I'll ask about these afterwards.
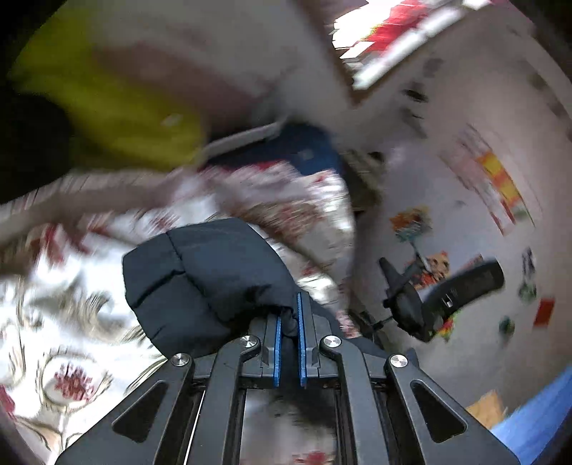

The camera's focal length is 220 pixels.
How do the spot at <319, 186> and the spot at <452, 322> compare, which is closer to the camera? That's the spot at <319, 186>.
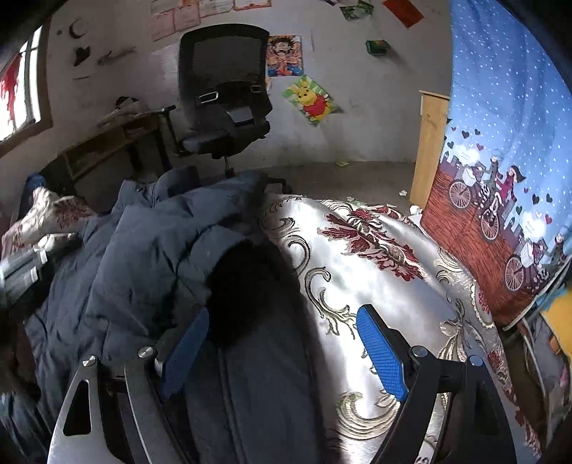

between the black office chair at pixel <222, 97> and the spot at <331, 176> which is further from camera The spot at <331, 176> is more distant.
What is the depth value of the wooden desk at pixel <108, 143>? Roughly 81.5 centimeters.
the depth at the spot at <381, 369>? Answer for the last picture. Around 7.7 centimeters.
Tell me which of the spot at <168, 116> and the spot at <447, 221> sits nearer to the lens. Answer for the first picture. The spot at <168, 116> is nearer.
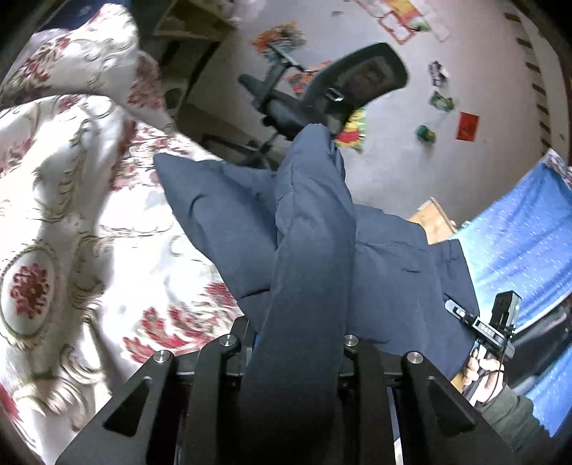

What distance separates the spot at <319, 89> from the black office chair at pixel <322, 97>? Best guess: 4.3 centimeters.
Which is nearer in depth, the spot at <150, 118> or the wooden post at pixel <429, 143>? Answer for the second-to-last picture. The wooden post at pixel <429, 143> is in front.
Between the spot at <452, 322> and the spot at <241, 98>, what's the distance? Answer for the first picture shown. Close to 219.3 centimeters.
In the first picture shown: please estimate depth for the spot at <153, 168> About 30.7 centimeters from the camera.
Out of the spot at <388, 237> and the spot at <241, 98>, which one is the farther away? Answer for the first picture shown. It's the spot at <388, 237>.
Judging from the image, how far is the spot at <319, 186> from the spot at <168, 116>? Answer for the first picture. Estimated: 42.7 centimeters.
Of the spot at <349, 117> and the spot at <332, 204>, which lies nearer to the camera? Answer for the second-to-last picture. The closer one is the spot at <332, 204>.
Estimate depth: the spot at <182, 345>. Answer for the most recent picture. The camera is 17.4 centimeters from the spot at <182, 345>.
